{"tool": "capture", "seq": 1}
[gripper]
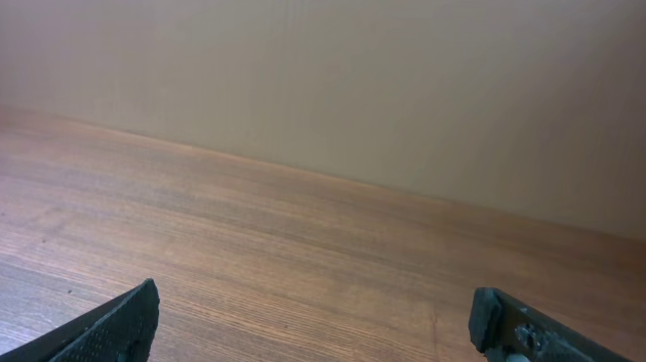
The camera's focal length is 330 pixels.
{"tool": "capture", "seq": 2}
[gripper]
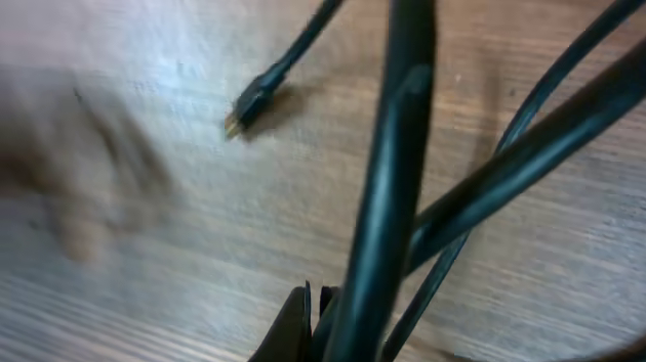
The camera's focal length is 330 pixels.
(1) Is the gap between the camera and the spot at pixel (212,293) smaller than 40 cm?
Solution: Yes.
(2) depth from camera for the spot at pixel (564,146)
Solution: About 5.6 cm from the camera.
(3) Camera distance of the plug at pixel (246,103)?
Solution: Somewhere near 15.3 cm.
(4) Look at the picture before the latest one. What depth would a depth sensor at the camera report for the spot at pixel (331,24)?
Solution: Looks like 54.7 cm.
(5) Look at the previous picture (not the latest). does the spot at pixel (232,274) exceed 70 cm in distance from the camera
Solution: No.
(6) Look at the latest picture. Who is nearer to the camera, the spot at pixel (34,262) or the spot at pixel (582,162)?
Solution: The spot at pixel (582,162) is closer to the camera.
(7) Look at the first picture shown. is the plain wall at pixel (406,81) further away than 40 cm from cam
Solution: Yes.
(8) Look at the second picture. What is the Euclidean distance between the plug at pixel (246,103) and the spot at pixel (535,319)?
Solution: Best guess: 15.4 cm.
